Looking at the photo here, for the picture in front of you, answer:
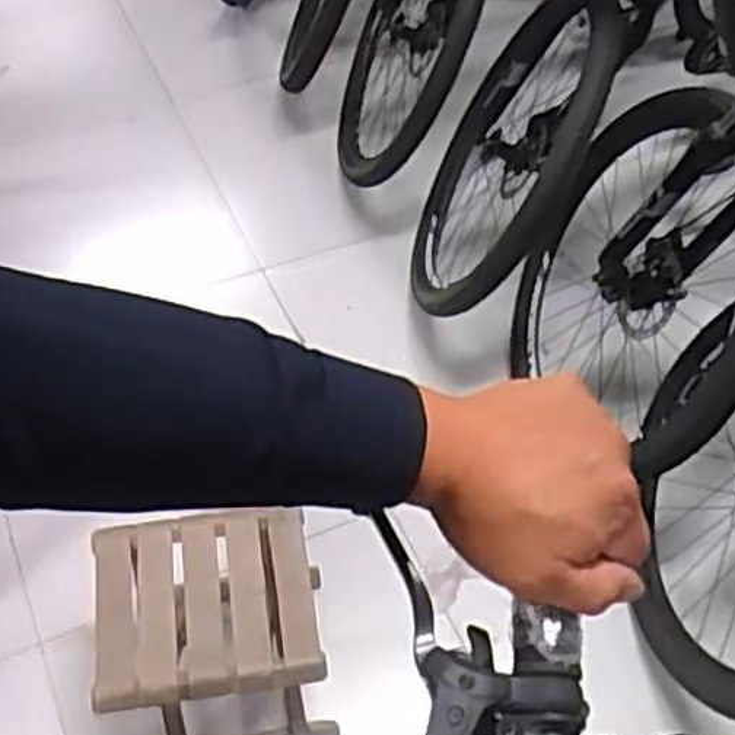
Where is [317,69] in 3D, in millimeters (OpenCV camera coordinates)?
(-108, -641, 2030)

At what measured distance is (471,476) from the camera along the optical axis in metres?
0.42

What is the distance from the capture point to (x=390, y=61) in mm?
1976

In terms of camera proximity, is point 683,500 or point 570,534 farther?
point 683,500

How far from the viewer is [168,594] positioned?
4.117 feet

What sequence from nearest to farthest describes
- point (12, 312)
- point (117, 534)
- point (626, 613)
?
point (12, 312), point (117, 534), point (626, 613)

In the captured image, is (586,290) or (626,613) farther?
(586,290)

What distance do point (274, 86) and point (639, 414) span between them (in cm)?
110.1

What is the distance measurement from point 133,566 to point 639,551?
0.97 meters

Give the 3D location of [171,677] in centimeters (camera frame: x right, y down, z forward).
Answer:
(-24.4, 38.6, 117.7)

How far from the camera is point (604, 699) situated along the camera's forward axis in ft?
4.65

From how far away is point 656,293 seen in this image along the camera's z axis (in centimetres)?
153.6

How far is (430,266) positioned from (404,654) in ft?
2.46

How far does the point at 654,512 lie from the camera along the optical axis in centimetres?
150.6

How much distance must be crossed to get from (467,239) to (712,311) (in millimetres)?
529

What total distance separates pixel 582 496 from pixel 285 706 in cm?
109.8

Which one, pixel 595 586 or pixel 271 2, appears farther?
pixel 271 2

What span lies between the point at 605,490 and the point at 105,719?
1212 millimetres

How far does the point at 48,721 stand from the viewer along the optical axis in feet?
4.69

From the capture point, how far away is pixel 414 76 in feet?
6.28

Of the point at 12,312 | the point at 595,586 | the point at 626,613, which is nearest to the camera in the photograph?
the point at 12,312

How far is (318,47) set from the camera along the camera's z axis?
6.563ft

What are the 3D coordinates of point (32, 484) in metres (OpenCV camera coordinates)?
(-0.139, 0.049, 0.391)
